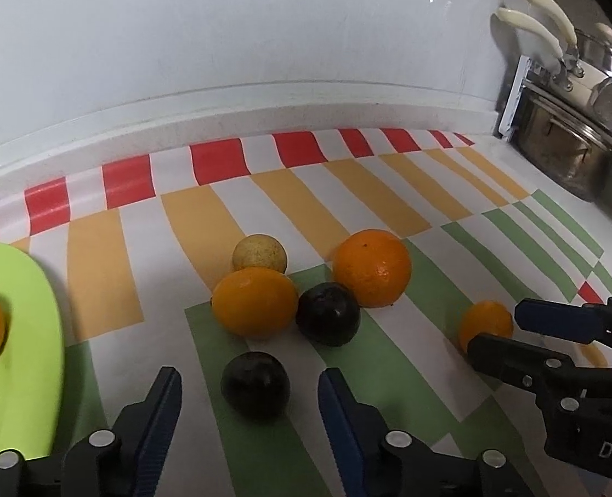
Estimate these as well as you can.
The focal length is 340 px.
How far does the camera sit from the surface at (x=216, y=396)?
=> 12.5 centimeters
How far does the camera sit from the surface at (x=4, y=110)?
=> 15.1 centimeters
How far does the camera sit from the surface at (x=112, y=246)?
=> 18.1 centimeters
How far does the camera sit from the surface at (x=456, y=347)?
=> 16.3 centimeters
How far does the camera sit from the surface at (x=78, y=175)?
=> 20.2 centimeters
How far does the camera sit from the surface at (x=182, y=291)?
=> 16.4 centimeters
